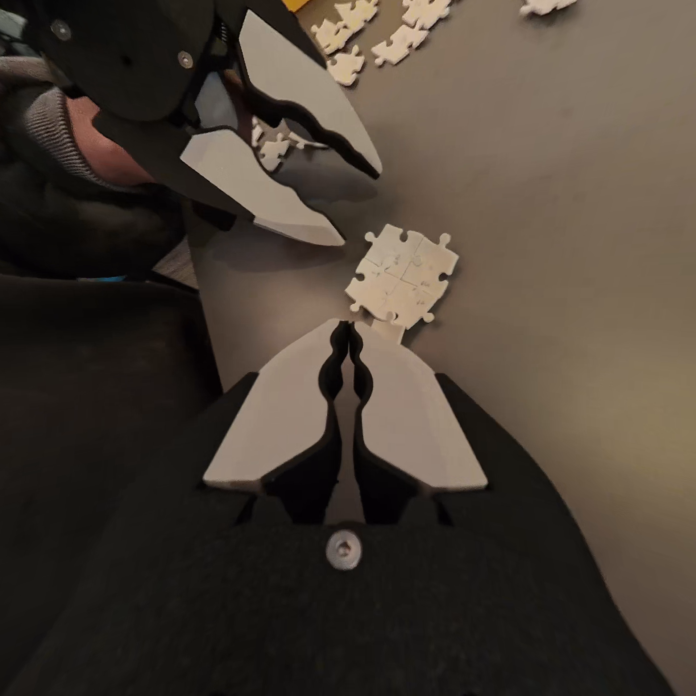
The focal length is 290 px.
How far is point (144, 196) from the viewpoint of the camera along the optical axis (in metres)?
0.234

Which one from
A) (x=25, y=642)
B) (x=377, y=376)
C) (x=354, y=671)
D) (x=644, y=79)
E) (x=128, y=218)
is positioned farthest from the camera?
(x=128, y=218)

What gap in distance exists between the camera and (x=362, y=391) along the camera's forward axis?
100 mm

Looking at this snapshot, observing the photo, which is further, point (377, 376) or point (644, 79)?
point (644, 79)

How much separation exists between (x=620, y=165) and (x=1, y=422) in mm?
330

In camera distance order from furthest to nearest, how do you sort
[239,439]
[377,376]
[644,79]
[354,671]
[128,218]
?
[128,218], [644,79], [377,376], [239,439], [354,671]

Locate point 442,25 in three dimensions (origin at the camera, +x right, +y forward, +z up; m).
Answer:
(0.067, 0.208, 0.230)

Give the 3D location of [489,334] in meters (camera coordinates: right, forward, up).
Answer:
(0.076, 0.157, 0.007)

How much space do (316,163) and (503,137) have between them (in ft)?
0.433

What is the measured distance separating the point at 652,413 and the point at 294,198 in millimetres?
197

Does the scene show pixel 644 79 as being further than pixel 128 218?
No

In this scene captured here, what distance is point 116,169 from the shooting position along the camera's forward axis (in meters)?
0.182

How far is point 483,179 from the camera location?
17.5 centimetres

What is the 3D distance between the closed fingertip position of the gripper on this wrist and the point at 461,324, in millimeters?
68

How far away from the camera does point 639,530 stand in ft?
0.393

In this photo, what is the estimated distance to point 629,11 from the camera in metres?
0.160

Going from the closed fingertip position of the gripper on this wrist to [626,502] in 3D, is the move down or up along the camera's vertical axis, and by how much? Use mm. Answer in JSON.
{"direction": "down", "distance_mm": 75}

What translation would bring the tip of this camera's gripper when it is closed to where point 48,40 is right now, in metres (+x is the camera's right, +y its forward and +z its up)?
(-0.115, -0.031, 0.108)

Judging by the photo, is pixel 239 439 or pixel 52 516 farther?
pixel 52 516

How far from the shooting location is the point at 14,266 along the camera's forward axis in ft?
0.746

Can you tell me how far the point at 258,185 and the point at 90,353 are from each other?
0.155m

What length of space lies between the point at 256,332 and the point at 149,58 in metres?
0.148

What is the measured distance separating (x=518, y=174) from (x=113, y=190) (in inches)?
10.41

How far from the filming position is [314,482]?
0.071 meters

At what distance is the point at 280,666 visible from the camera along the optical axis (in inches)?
1.50

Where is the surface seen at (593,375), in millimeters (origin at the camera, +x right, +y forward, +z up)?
(114, 136, -13)

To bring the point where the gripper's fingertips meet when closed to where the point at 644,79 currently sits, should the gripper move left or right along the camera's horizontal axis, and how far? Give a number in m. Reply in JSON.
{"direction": "right", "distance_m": 0.153}
